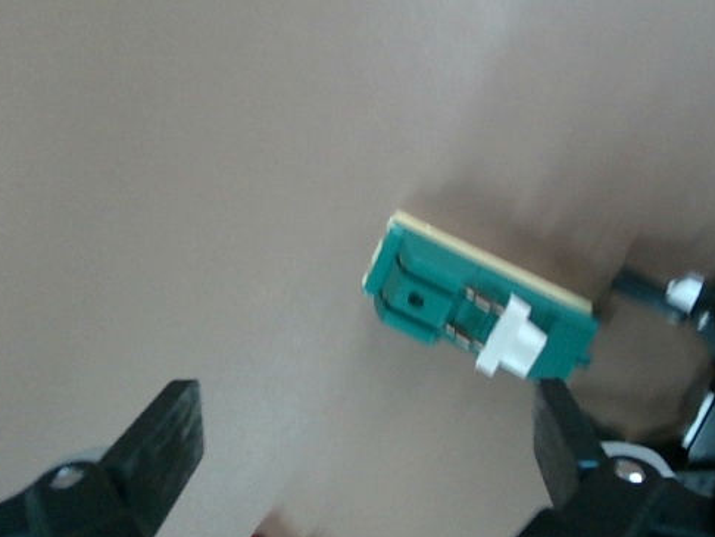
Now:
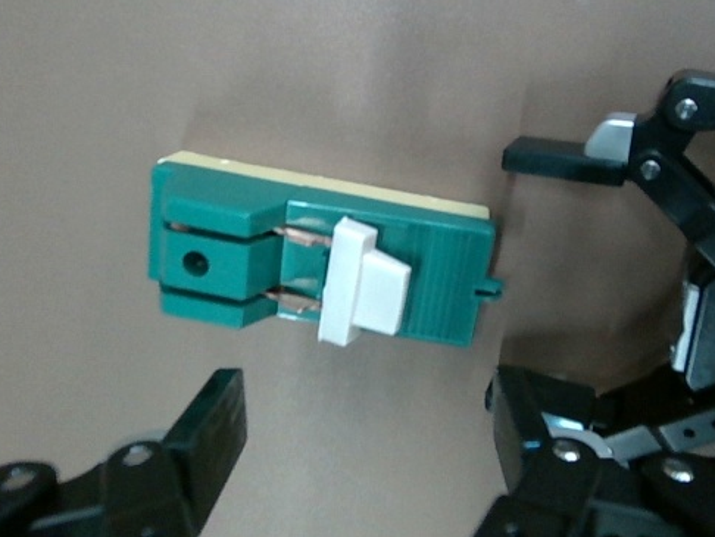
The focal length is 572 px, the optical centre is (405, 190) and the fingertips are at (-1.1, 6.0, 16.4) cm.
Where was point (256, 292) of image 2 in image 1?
[443, 324]
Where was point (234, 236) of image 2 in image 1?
[445, 290]
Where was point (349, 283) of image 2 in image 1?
[506, 338]
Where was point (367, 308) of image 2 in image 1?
[513, 357]
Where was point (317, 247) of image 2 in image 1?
[486, 306]
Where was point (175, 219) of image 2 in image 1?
[413, 271]
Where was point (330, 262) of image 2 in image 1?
[498, 322]
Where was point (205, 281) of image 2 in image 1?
[418, 312]
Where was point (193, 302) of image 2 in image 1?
[406, 322]
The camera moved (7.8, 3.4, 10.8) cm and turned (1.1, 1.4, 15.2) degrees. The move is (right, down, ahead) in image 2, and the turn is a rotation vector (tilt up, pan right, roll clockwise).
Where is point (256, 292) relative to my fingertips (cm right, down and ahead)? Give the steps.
Same point in image 1: (443, 324)
Lens distortion: small
Corrected for the turn = (443, 324) rotated by (-1.1, -1.4, -15.2) degrees = (465, 322)
Shift in x = 465 - 256 = 209 px
Pixels from centre = 465 - 405 = 60 px
Depth = (focal length * move right - pixels from centre * move ahead) / shift = (572 * 7.8 - 60 * 10.8) / 209 = (4461.6 - 648) / 209 = 3813.6 / 209 = 18.2 cm
Right of the camera = (x - centre x) * depth / focal length = (256 - 405) * 18.2 / 572 = -4.7 cm
Down from the camera = (y - centre y) * depth / focal length = (292 - 190) * 18.2 / 572 = 3.2 cm
From the fingertips = (right, down, depth) - fingertips = (-4.7, 3.2, 18.2) - (-1.1, 6.0, 16.4) = (-3.6, -2.8, 1.8) cm
Between the fingers? no
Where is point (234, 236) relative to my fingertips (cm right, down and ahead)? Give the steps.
Same point in image 1: (445, 290)
Lens distortion: small
Corrected for the turn = (445, 290) rotated by (-1.1, -1.4, -15.2) degrees = (458, 289)
Shift in x = 458 - 234 = 224 px
Pixels from centre = 458 - 405 = 53 px
Depth = (focal length * move right - pixels from centre * move ahead) / shift = (572 * 7.8 - 53 * 10.8) / 224 = (4461.6 - 572.4) / 224 = 3889.2 / 224 = 17.4 cm
Right of the camera = (x - centre x) * depth / focal length = (234 - 405) * 17.4 / 572 = -5.2 cm
Down from the camera = (y - centre y) * depth / focal length = (236 - 190) * 17.4 / 572 = 1.4 cm
From the fingertips = (right, down, depth) - fingertips = (-5.2, 1.4, 17.4) - (-1.1, 6.0, 16.4) = (-4.1, -4.6, 1.0) cm
Between the fingers? no
